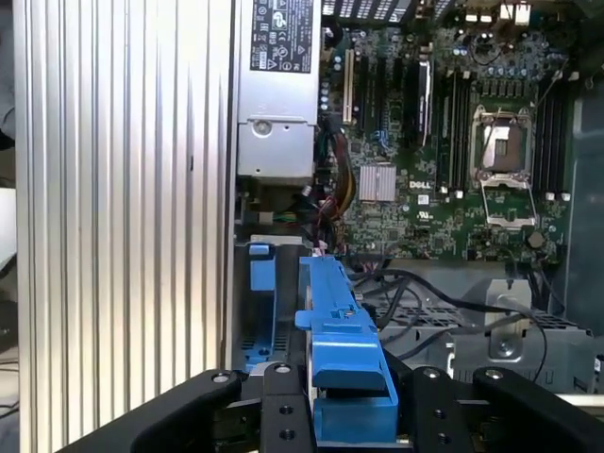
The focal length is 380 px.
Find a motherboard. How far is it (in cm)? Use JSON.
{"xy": [456, 110], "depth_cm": 46.7}
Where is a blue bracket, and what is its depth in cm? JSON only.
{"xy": [349, 360], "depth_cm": 11.3}
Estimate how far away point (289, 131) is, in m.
0.319
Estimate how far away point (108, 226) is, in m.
0.495
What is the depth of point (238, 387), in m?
0.107
